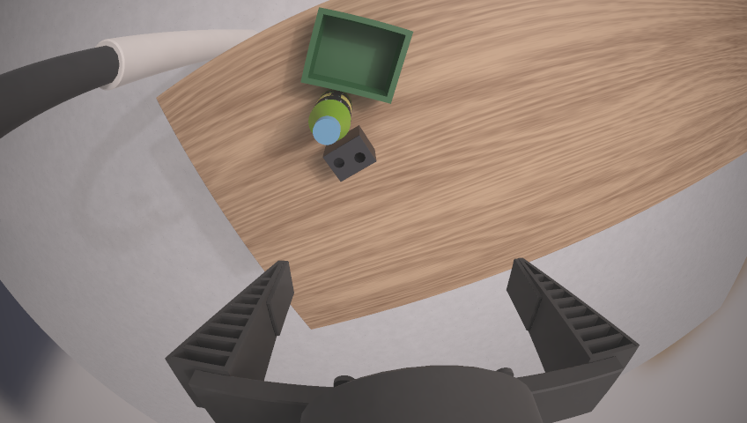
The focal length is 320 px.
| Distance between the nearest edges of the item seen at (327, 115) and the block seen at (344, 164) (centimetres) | 2 cm |
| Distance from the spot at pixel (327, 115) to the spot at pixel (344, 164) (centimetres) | 11 cm |
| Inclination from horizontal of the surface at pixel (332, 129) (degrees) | 0° |
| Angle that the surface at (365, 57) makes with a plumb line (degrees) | 90° |
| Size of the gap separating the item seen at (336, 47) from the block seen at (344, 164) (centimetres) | 5 cm |
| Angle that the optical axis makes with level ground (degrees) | 59° |
